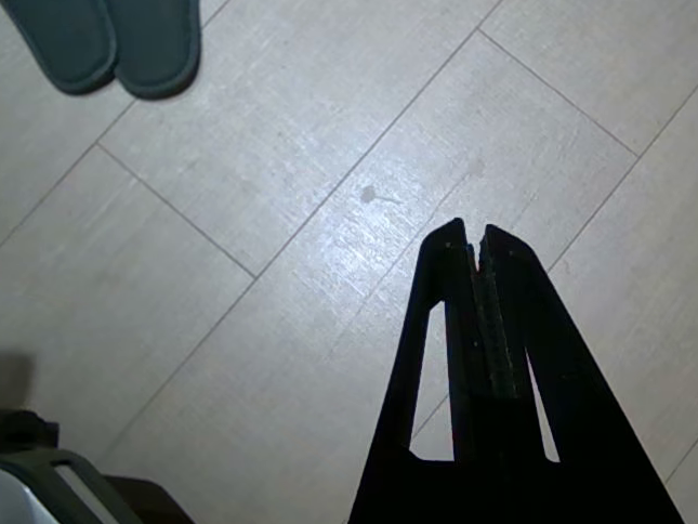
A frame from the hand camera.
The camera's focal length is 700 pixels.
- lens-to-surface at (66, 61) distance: 26.3 inches
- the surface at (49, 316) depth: 25.5 inches
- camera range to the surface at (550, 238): 24.5 inches
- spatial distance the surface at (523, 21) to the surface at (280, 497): 19.2 inches
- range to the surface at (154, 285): 25.4 inches
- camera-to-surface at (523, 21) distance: 25.7 inches
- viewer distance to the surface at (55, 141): 26.4 inches
